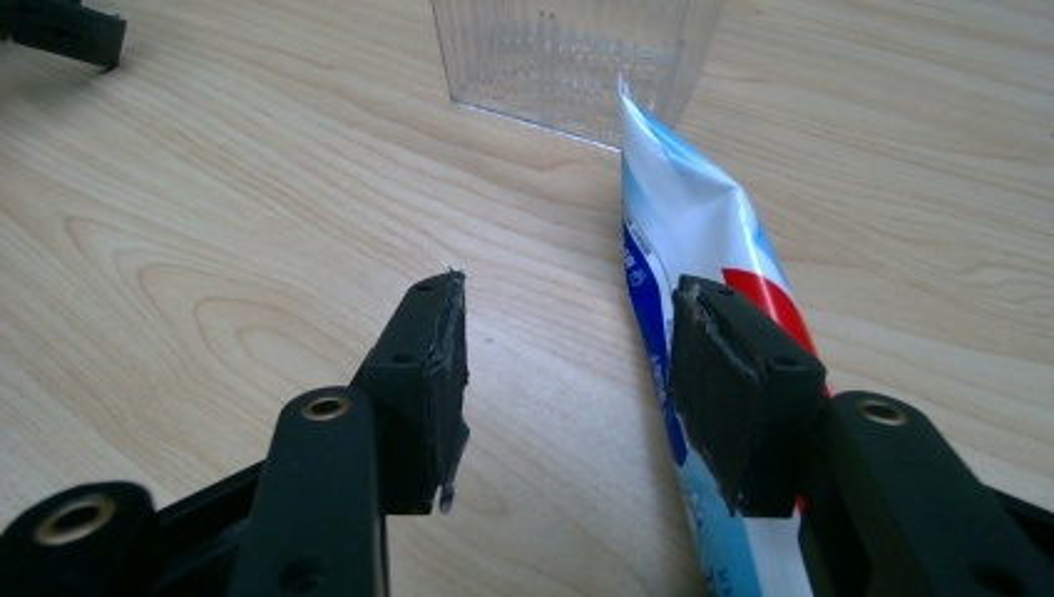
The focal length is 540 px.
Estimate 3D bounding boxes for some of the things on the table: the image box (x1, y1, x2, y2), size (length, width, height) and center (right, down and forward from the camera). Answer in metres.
black plastic part: [669, 276, 825, 517]; [0.048, 0.013, 0.075]; [0.039, 0.027, 0.119] m

